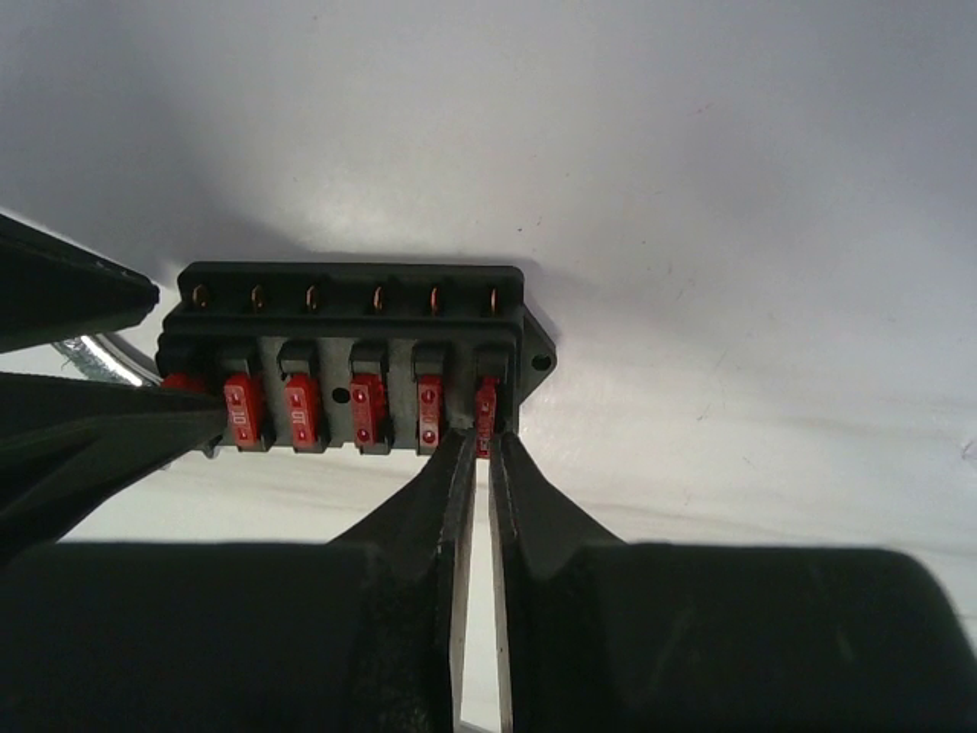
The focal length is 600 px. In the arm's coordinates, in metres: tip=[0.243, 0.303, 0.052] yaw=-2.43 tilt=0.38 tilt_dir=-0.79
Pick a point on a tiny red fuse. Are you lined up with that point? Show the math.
Tiny red fuse: pixel (303, 397)
Spot straight below the gripper: (472, 423)
Error right in the picture ≈ -0.041 m
Error up in the picture ≈ 0.011 m
Picture right, in the arm's axes = (cos(yaw), sin(yaw)) = (cos(-2.43), sin(-2.43)) = (-0.757, -0.653)
Picture up, in the arm's axes = (-sin(yaw), cos(yaw)) = (0.653, -0.757)
Move = error right × picture right + error up × picture up = -0.041 × (-0.757, -0.653) + 0.011 × (0.653, -0.757) = (0.038, 0.018) m
Goal = tip + move = (0.243, 0.303) + (0.038, 0.018) = (0.281, 0.321) m
Length of the move = √(0.038² + 0.018²) = 0.042 m
Lined up (within 0.02 m)? 0.042 ≥ 0.02, so no
